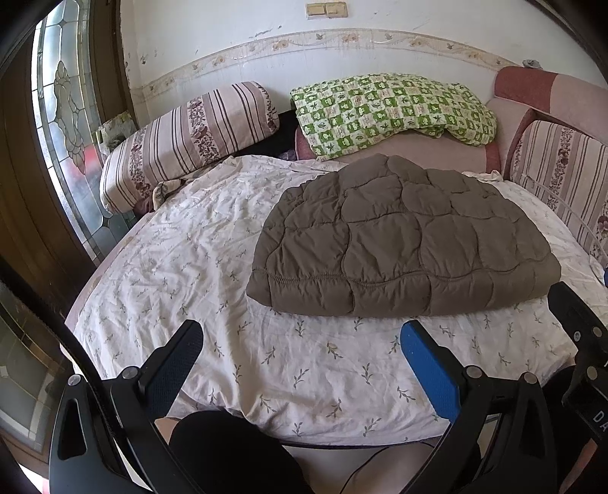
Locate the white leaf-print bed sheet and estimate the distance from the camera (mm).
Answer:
(182, 266), 419 mm

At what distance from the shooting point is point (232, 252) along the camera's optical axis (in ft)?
1.437

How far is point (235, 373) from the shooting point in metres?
0.242

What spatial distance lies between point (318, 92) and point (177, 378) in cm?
83.7

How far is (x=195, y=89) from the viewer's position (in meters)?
0.846

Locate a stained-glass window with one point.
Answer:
(64, 114)

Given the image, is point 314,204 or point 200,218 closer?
point 314,204

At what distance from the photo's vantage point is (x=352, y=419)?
196 millimetres

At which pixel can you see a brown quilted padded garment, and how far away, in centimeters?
(402, 239), 27.4 centimeters

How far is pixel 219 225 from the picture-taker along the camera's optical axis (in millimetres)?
526

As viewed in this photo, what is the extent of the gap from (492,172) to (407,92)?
438 mm

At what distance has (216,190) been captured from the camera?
0.700m

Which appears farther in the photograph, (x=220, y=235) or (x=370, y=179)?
(x=220, y=235)

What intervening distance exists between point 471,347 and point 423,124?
63.6 centimetres

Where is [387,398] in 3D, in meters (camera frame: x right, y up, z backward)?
(0.093, -0.157, -0.208)

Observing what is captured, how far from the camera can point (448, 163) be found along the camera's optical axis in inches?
26.36

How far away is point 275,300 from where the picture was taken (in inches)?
11.08

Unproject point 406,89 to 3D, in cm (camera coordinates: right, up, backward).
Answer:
(32.9, 52.7, -55.6)

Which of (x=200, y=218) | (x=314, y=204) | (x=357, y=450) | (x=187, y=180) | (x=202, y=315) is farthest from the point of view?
(x=187, y=180)

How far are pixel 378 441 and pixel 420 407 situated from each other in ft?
0.202
